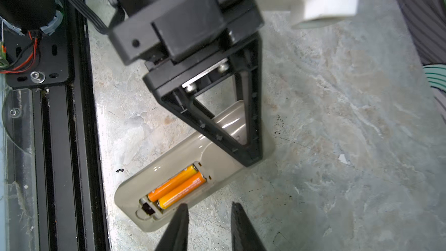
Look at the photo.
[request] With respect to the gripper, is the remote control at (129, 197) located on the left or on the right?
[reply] Left.
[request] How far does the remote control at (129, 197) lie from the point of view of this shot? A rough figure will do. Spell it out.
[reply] One hundred thirty-three millimetres.
